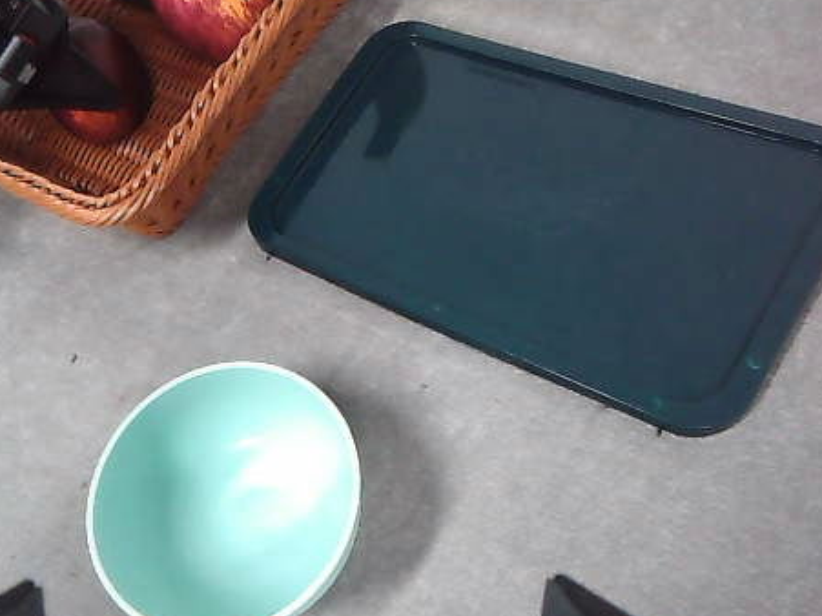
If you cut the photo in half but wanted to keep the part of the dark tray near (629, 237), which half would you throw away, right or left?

left

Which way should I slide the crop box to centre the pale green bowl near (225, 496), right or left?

left

